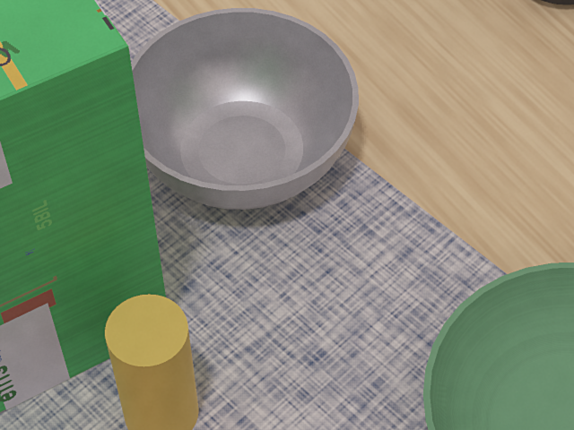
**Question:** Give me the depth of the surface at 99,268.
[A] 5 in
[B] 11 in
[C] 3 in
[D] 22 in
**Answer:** D

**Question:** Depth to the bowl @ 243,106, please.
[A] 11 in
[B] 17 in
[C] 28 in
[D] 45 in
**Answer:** C

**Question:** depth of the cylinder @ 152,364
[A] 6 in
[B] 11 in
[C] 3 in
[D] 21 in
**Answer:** D

